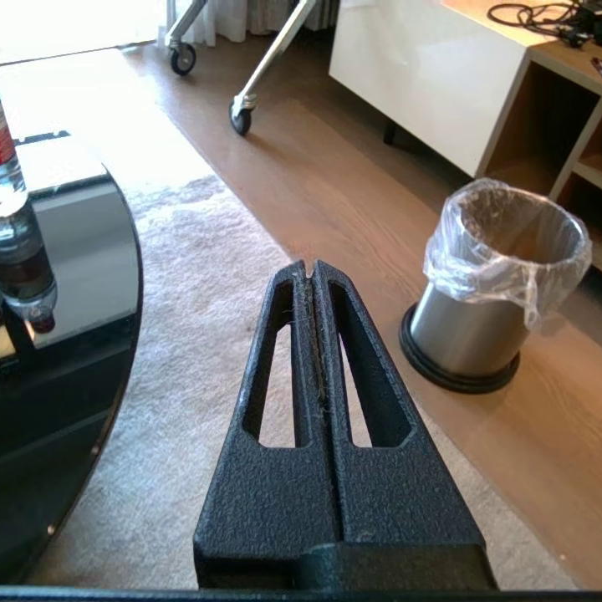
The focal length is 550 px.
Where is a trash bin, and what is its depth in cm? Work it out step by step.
Location: (460, 331)
Opposite edges: (449, 388), (535, 194)
Apparent size = √((535 - 449)² + (388 - 194)²) = 212 px
Real size ≈ 36.2 cm
Distance from the camera = focal length · real size / apparent size = 550 · 36.2 / 212 = 93.9 cm
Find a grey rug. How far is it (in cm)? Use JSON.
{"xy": [215, 257], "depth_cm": 118.9}
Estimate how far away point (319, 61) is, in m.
1.930
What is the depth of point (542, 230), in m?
0.903
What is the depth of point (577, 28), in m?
1.095
